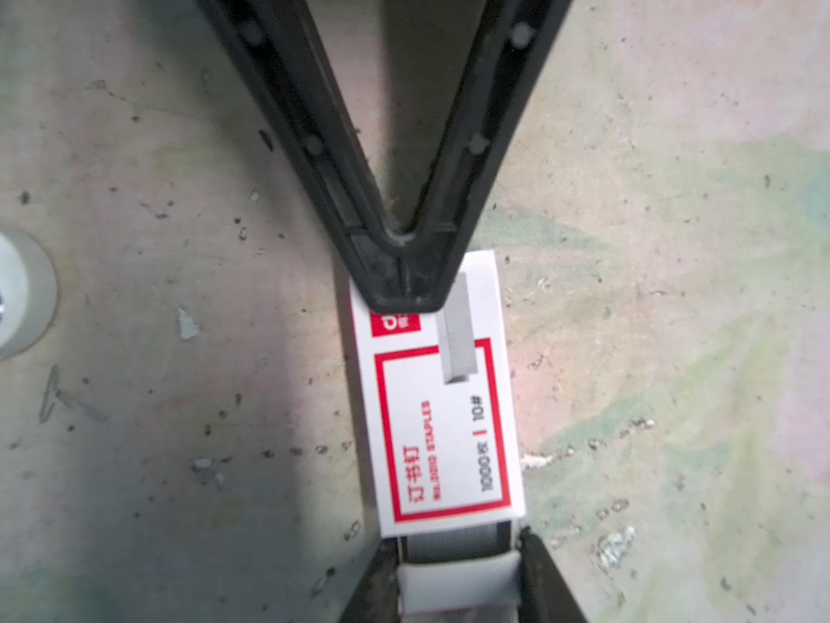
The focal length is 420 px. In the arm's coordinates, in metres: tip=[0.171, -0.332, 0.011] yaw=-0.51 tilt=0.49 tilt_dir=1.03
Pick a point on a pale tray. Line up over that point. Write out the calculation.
Pale tray: at (459, 581)
Where the gripper would land: (453, 554)
Gap right in the image ≈ 0.001 m
Gap up in the image ≈ -0.002 m
Image right, in the arm's axes = (cos(yaw), sin(yaw)) = (cos(-0.51), sin(-0.51)) = (0.873, -0.488)
Image up, in the arm's axes = (-sin(yaw), cos(yaw)) = (0.488, 0.873)
Move = gap right × image right + gap up × image up = 0.001 × (0.873, -0.488) + (-0.002) × (0.488, 0.873) = (0.000, -0.002) m
Goal = tip + move = (0.171, -0.332) + (0.000, -0.002) = (0.171, -0.334) m
Distance to move = √(0.000² + (-0.002)²) = 0.002 m
Lined up before the move (within 0.02 m)? 0.002 < 0.02, so yes
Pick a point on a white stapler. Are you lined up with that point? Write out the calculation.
White stapler: at (18, 300)
Where the gripper would land: (453, 554)
Gap right in the image ≈ -0.092 m
Gap up in the image ≈ 0.053 m
Image right, in the arm's axes = (cos(yaw), sin(yaw)) = (cos(-0.51), sin(-0.51)) = (0.873, -0.488)
Image up, in the arm's axes = (-sin(yaw), cos(yaw)) = (0.488, 0.873)
Move = gap right × image right + gap up × image up = -0.092 × (0.873, -0.488) + 0.053 × (0.488, 0.873) = (-0.054, 0.091) m
Goal = tip + move = (0.171, -0.332) + (-0.054, 0.091) = (0.117, -0.241) m
Distance to move = √((-0.054)² + 0.091²) = 0.106 m
Lined up (within 0.02 m)? 0.106 ≥ 0.02, so no
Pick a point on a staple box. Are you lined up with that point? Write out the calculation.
Staple box: at (443, 420)
Where the gripper would land: (453, 554)
Gap right in the image ≈ -0.002 m
Gap up in the image ≈ 0.029 m
Image right, in the arm's axes = (cos(yaw), sin(yaw)) = (cos(-0.51), sin(-0.51)) = (0.873, -0.488)
Image up, in the arm's axes = (-sin(yaw), cos(yaw)) = (0.488, 0.873)
Move = gap right × image right + gap up × image up = -0.002 × (0.873, -0.488) + 0.029 × (0.488, 0.873) = (0.012, 0.026) m
Goal = tip + move = (0.171, -0.332) + (0.012, 0.026) = (0.183, -0.306) m
Distance to move = √(0.012² + 0.026²) = 0.029 m
Lined up (within 0.02 m)? 0.029 ≥ 0.02, so no
